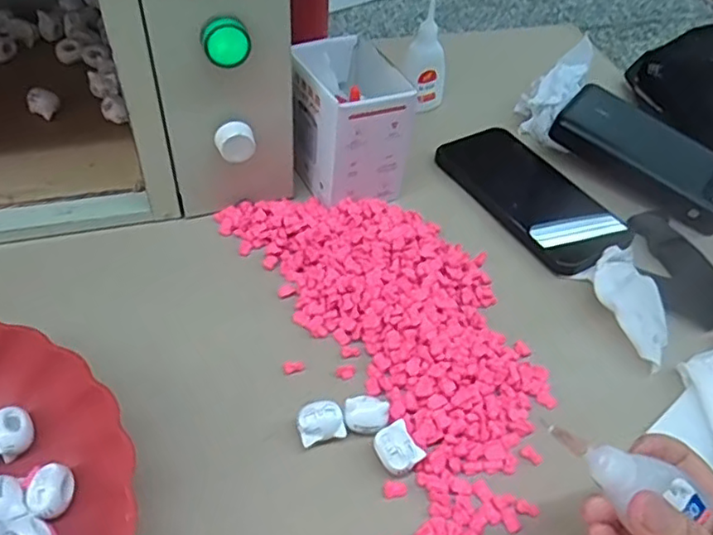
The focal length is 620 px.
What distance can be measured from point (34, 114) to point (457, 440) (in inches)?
17.03

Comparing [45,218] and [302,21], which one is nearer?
[45,218]

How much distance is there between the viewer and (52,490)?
30.5 centimetres

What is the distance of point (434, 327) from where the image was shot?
38.8 centimetres

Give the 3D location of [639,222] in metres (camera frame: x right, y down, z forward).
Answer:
(0.227, -0.036, 0.494)

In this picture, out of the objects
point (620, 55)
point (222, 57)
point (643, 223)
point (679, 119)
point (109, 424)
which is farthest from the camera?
point (620, 55)

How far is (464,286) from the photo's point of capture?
429 mm

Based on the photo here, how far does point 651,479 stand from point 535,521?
0.088m

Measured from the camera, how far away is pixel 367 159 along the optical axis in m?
0.455

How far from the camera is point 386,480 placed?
334 mm

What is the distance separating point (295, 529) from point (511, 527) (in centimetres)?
11.3

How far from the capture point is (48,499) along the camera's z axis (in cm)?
30.3

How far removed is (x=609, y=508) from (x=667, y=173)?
333 millimetres

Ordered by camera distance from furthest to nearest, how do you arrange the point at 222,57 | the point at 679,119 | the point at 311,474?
the point at 679,119 > the point at 222,57 > the point at 311,474

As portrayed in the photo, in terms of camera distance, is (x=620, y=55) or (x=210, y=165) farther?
(x=620, y=55)

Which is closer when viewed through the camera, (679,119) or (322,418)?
(322,418)

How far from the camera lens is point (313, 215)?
18.04 inches

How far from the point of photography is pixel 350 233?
1.433 ft

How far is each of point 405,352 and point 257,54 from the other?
21.2 cm

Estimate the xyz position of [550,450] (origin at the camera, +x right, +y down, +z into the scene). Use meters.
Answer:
(0.112, 0.106, 0.357)

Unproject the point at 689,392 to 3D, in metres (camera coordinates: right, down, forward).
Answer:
(0.207, 0.077, 0.382)

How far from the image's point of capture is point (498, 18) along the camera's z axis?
0.740 m

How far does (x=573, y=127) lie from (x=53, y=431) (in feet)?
1.454
